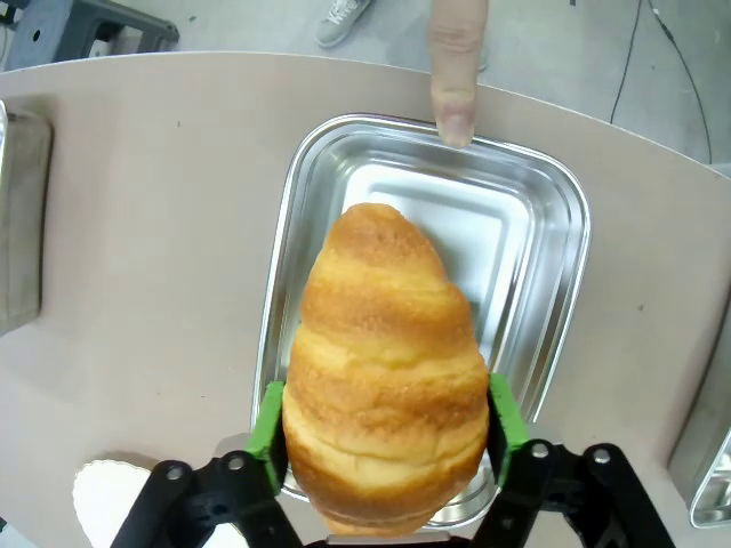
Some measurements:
### What's the z-distance of the container seen at 547,287 from the camera? No need to be exact.
Roughly 18 centimetres from the viewpoint.

### The spot at pixel 351,134 is how far from the camera? No need to be exact.
Roughly 16 centimetres from the viewpoint.

### How far away from the viewer does the spot at pixel 34,369 sit? No need to be exact.
28 centimetres, roughly.

### what depth is the spot at pixel 368,407 at
No need to be exact.
Depth: 10 centimetres.

### Estimate, in the real 3D scene, the distance from the bread seen at 387,370 to the spot at pixel 34,369. No need to be exact.
Close to 36 centimetres.

